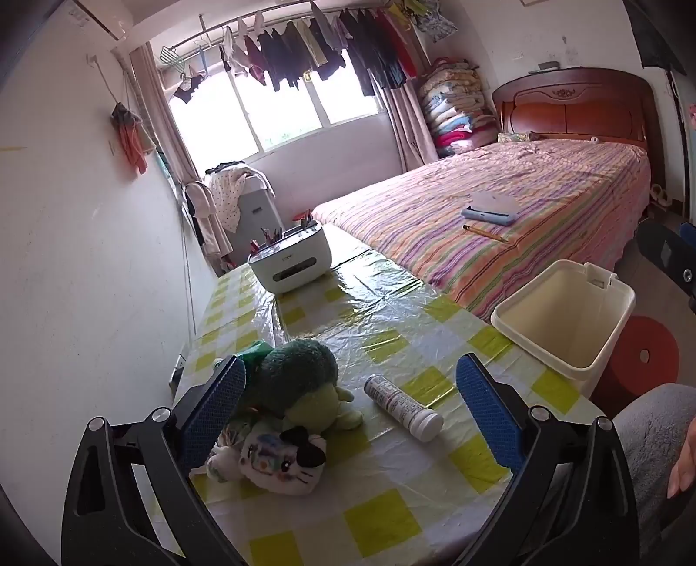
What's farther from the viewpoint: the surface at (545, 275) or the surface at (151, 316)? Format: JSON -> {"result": "surface at (151, 316)"}
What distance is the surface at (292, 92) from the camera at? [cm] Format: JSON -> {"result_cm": 230.8}
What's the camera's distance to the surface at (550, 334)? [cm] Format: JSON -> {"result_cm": 35.8}
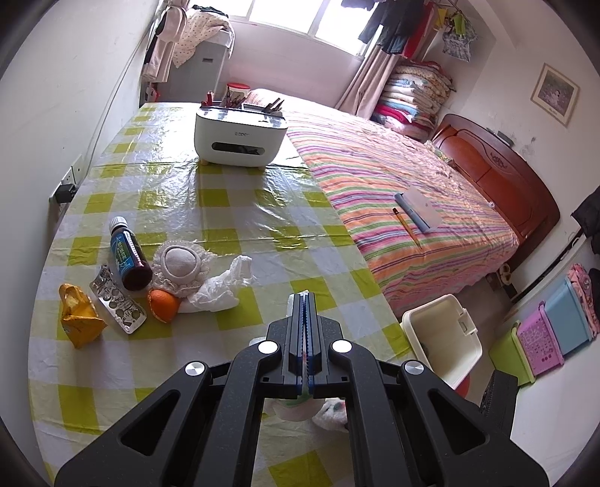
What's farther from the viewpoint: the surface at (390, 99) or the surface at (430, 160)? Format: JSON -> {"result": "surface at (390, 99)"}
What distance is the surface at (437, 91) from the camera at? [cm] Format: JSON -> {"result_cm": 192.1}
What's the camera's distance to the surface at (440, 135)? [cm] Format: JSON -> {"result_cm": 206.5}
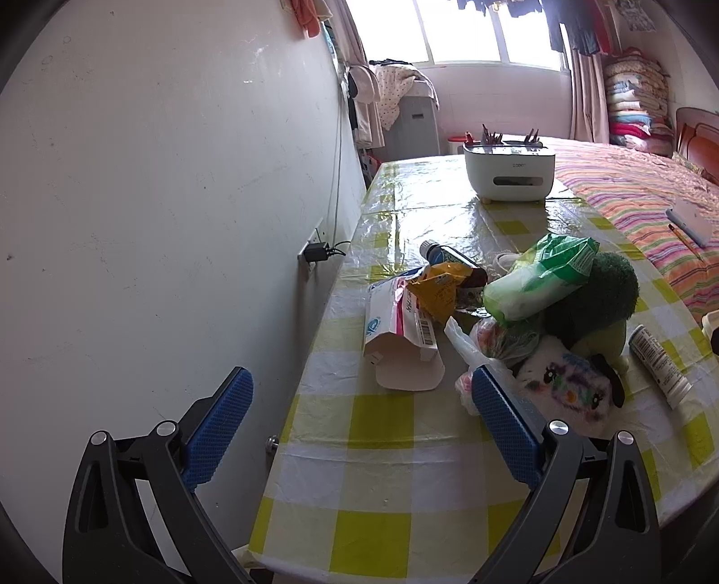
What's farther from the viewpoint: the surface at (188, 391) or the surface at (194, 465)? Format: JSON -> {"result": "surface at (188, 391)"}
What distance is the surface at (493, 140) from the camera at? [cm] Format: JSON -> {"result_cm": 53.1}
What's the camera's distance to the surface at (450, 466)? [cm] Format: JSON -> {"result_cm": 17.7}
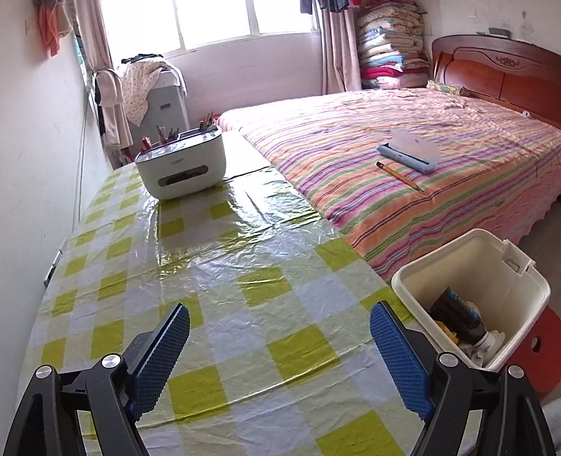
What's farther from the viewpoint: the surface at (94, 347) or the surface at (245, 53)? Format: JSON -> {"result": "surface at (245, 53)"}
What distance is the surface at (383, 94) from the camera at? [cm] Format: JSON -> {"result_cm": 150.8}
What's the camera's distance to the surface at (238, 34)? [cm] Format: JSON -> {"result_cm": 222.5}
